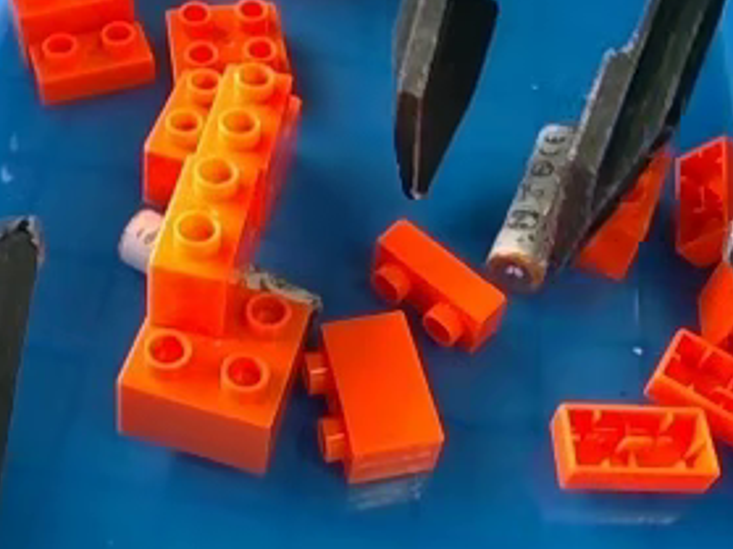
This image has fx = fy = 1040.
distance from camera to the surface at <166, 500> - 20.2 cm.
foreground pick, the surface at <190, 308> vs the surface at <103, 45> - The surface at <190, 308>.
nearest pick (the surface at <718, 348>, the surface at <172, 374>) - The surface at <172, 374>.
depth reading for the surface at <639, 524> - 21.0 cm.
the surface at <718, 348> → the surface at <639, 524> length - 4.2 cm.
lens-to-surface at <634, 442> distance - 20.7 cm.
